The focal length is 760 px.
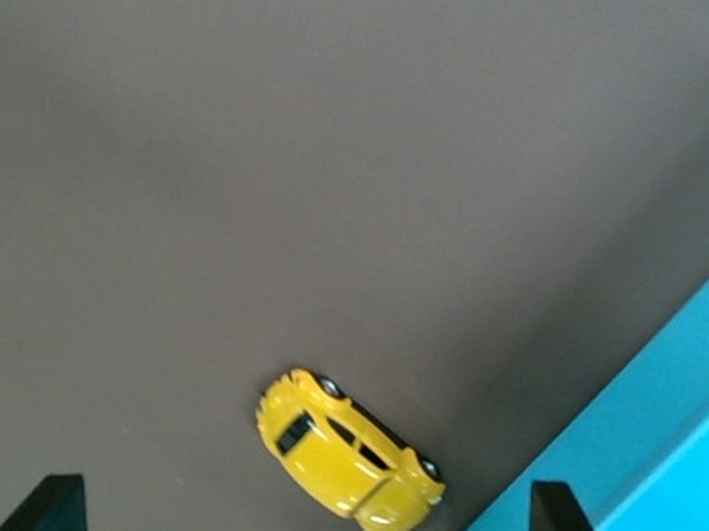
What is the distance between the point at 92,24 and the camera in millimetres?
364

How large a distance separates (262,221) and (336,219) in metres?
0.038

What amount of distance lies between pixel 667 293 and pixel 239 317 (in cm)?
21.8

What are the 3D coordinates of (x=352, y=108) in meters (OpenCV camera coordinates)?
(-0.001, -0.077, 0.364)

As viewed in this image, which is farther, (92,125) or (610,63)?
(92,125)

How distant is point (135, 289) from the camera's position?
0.399 m

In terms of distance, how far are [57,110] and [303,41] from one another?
0.425 feet

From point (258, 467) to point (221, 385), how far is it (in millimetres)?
51

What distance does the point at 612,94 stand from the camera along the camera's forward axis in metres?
0.352

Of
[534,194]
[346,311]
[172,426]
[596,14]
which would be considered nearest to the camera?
[596,14]

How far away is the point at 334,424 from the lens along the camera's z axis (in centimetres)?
38.5

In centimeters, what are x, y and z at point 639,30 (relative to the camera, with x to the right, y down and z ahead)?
(13.3, -11.0, 34.4)

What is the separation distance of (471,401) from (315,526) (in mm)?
114

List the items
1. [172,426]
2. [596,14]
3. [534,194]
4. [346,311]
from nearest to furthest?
[596,14]
[534,194]
[346,311]
[172,426]

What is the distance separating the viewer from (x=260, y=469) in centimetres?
42.1

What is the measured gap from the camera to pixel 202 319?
0.400 meters

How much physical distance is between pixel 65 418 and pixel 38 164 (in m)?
0.141

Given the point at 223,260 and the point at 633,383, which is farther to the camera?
the point at 223,260

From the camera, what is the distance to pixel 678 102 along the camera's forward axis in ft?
1.150

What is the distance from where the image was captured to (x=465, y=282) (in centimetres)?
38.3

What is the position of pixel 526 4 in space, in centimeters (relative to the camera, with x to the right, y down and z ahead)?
(8.0, -12.2, 34.5)

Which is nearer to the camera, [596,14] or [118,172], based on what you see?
[596,14]

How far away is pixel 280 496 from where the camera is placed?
16.72 inches
